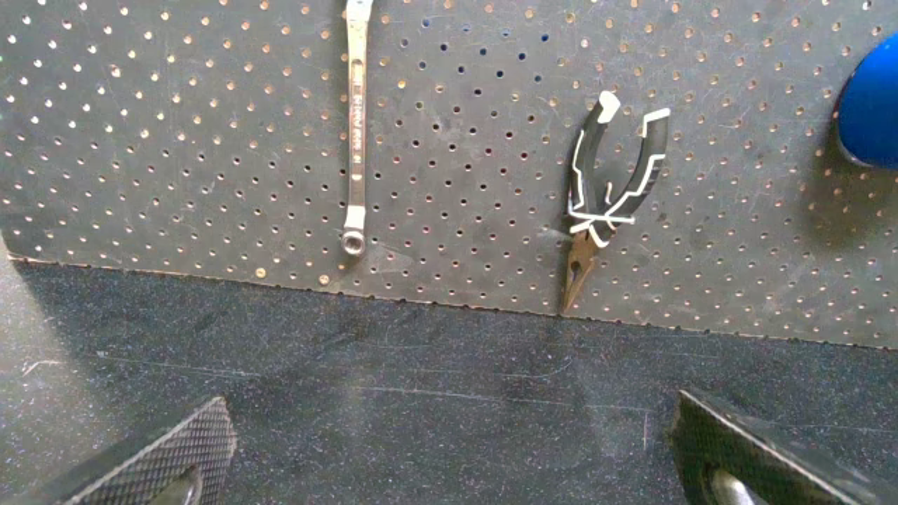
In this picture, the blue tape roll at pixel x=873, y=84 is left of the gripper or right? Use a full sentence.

To bring the tool in line with the blue tape roll at pixel x=873, y=84, nudge it right.

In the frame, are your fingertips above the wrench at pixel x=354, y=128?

No.

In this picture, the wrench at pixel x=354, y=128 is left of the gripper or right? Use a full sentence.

To bring the tool in line with the wrench at pixel x=354, y=128, nudge it left.

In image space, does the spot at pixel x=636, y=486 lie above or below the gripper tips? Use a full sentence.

The spot at pixel x=636, y=486 appears below the gripper tips in the photo.

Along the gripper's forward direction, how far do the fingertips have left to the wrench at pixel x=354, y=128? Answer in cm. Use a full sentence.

The remaining forward travel before the fingers are even with the wrench at pixel x=354, y=128 is 24 centimetres.

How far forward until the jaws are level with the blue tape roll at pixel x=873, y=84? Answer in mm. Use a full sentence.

Along the tool axis, the blue tape roll at pixel x=873, y=84 sits beyond the tool tip by 253 millimetres.

